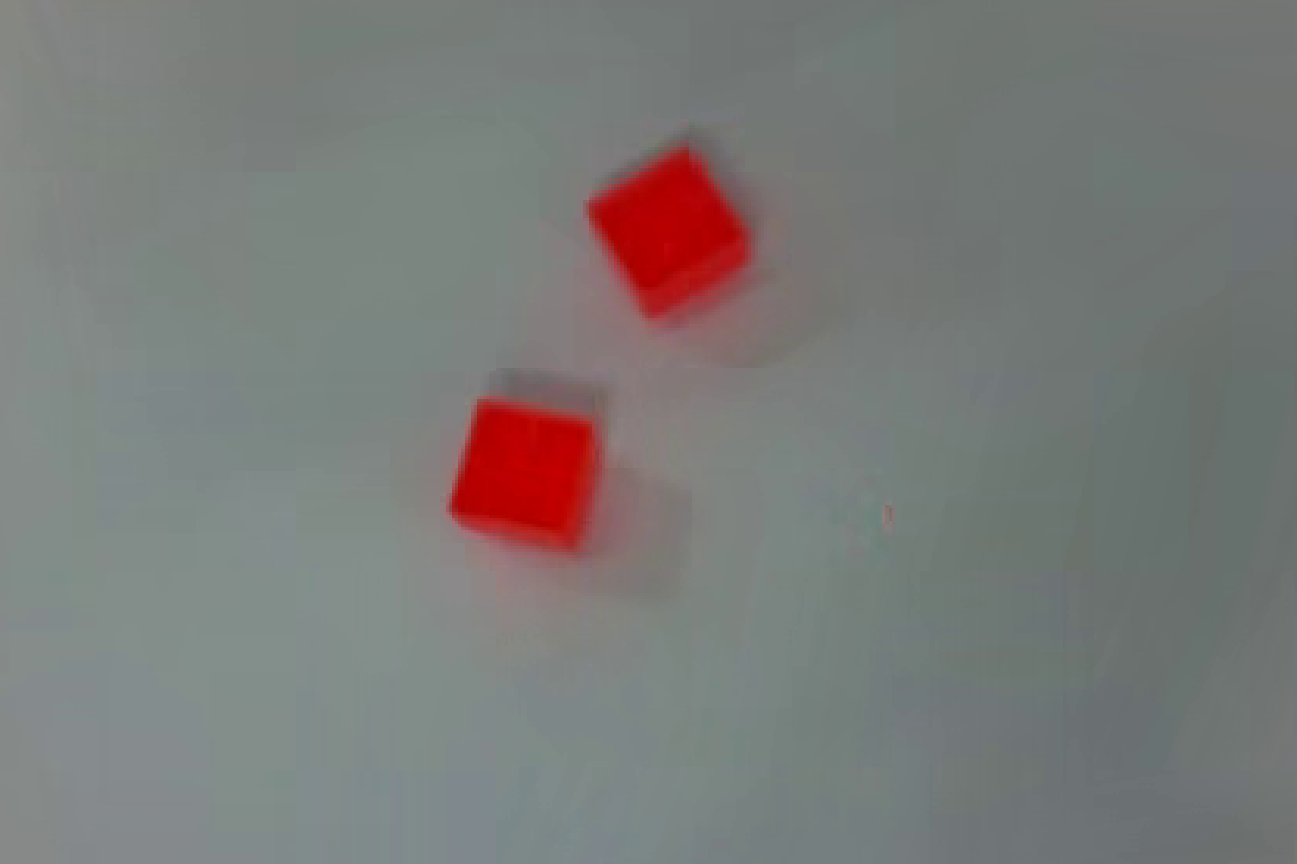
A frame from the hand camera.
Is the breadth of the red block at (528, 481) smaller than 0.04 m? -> yes
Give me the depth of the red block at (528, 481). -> 0.244 m
